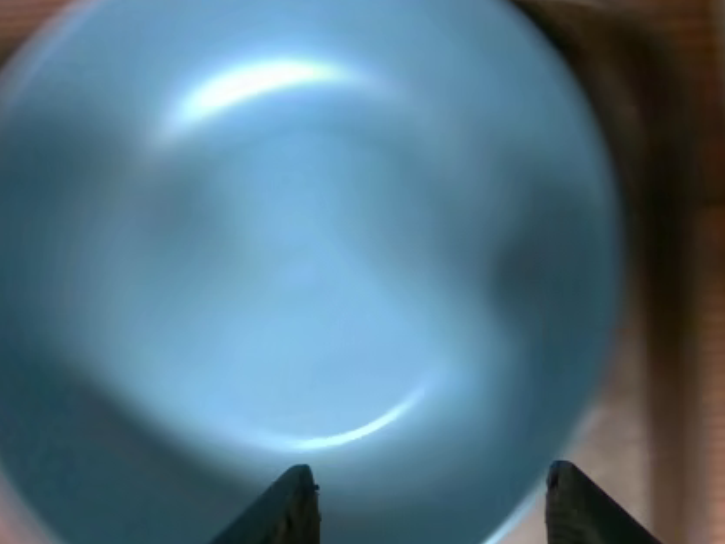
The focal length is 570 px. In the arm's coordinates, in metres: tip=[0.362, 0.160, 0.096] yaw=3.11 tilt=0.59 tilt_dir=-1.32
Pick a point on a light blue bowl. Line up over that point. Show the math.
Light blue bowl: pixel (279, 270)
Going straight down, the gripper lands at: (465, 456)
Error right in the picture ≈ -0.070 m
Error up in the picture ≈ 0.062 m
Picture right, in the arm's axes = (cos(yaw), sin(yaw)) = (cos(3.11), sin(3.11)) = (-1.000, 0.032)
Picture up, in the arm's axes = (-sin(yaw), cos(yaw)) = (-0.032, -1.000)
Move = error right × picture right + error up × picture up = -0.070 × (-1.000, 0.032) + 0.062 × (-0.032, -1.000) = (0.068, -0.064) m
New position = tip + move = (0.362, 0.160) + (0.068, -0.064) = (0.430, 0.096) m
Length of the move = √(0.068² + (-0.064)²) = 0.093 m
Lined up before moving (within 0.02 m)? 0.093 ≥ 0.02, so no
